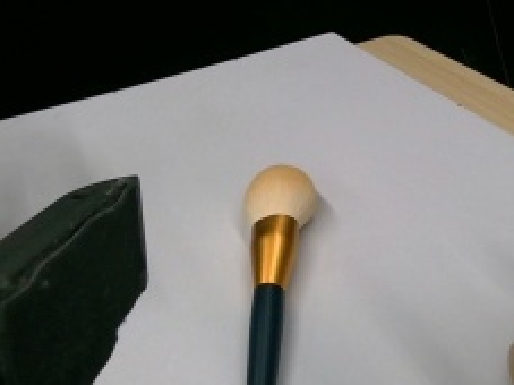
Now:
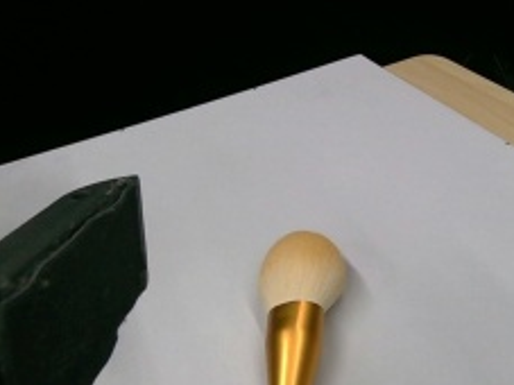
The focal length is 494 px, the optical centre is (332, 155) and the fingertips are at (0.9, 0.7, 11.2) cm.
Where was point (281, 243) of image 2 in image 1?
[264, 172]
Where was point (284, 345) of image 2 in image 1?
[265, 246]
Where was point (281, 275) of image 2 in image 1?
[264, 195]
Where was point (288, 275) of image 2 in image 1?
[269, 195]
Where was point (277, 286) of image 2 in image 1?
[260, 204]
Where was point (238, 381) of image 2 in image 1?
[225, 282]
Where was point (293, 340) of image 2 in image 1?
[273, 242]
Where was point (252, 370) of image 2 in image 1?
[237, 272]
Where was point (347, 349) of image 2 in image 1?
[317, 258]
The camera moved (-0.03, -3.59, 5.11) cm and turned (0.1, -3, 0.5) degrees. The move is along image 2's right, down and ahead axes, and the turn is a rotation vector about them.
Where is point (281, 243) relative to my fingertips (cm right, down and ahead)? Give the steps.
Same point in image 1: (264, 172)
Lens distortion: small
With the camera's turn undone = (264, 172) rotated by (-0.1, 3, -0.5) degrees = (290, 173)
Shift in y = 173 − 243 = -70 px
Pixels from centre = 173 − 155 = 18 px
Depth = (focal length × move down − pixels from centre × move ahead) ÷ shift = (494 × (-3.59) − 18 × 5.11) ÷ (-70) = (-1773.46 − 91.98) ÷ (-70) = -1865.44 ÷ (-70) = 26.6 cm
Right of the camera = (x − centre x) × depth ÷ focal length = (281 − 332) × 26.6 ÷ 494 = -2.7 cm
Down from the camera = (y − centre y) × depth ÷ focal length = (243 − 155) × 26.6 ÷ 494 = 4.7 cm
From the fingertips = (right, down, depth) − fingertips = (-2.7, 4.7, 26.6) − (0.9, 0.7, 11.2) = (-3.6, 4.0, 15.4) cm
Between the fingers? no
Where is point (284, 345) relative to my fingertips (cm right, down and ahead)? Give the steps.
Same point in image 1: (265, 246)
Lens distortion: small
With the camera's turn undone = (265, 246) rotated by (-0.1, 3, -0.5) degrees = (292, 247)
Shift in y = 247 − 345 = -98 px
Pixels from centre = 247 − 155 = 92 px
Depth = (focal length × move down − pixels from centre × move ahead) ÷ shift = (494 × (-3.59) − 92 × 5.11) ÷ (-98) = (-1773.46 − 470.12) ÷ (-98) = -2243.58 ÷ (-98) = 22.9 cm
Right of the camera = (x − centre x) × depth ÷ focal length = (284 − 332) × 22.9 ÷ 494 = -2.2 cm
Down from the camera = (y − centre y) × depth ÷ focal length = (345 − 155) × 22.9 ÷ 494 = 8.8 cm
From the fingertips = (right, down, depth) − fingertips = (-2.2, 8.8, 22.9) − (0.9, 0.7, 11.2) = (-3.1, 8.1, 11.7) cm
Between the fingers? no
